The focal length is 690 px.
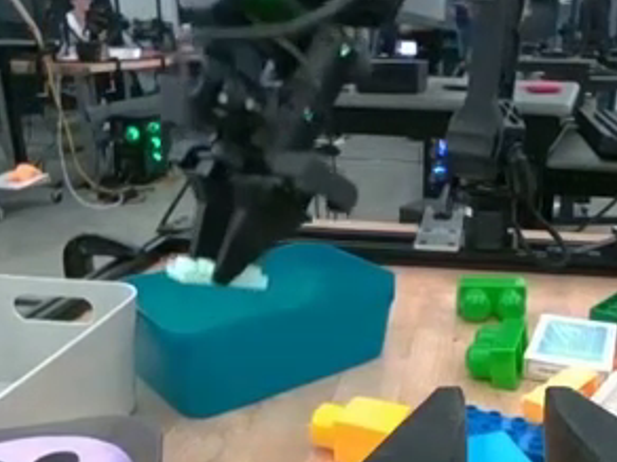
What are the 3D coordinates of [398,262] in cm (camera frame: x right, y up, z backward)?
(10.2, -3.6, -76.2)

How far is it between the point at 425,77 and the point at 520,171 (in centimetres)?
53.0

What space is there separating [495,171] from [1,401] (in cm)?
52.8

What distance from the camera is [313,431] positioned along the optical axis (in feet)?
1.364

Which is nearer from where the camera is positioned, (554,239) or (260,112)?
(260,112)

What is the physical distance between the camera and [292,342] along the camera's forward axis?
1.634ft

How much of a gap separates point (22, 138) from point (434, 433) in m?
5.281

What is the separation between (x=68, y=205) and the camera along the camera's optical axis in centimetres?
453.1

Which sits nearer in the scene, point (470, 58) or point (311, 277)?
point (311, 277)

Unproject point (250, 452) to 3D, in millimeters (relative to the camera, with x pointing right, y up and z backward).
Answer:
(-35, -137, -425)

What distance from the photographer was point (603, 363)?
0.462 m

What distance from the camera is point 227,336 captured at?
0.467 meters

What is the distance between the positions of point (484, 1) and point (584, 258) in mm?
289

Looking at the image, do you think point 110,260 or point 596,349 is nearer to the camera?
point 596,349

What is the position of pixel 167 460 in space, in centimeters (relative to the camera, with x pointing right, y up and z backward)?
(-8.3, -14.0, -42.5)

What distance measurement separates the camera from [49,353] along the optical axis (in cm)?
50.3

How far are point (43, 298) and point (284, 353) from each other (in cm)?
16.6

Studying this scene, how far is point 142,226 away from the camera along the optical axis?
13.340ft

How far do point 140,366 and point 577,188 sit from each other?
0.773 metres

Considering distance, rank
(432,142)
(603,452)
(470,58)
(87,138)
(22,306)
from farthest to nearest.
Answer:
1. (87,138)
2. (432,142)
3. (470,58)
4. (22,306)
5. (603,452)

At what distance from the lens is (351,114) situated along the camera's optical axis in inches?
46.03

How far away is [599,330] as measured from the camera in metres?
0.520

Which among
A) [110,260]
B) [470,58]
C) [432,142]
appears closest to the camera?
[470,58]
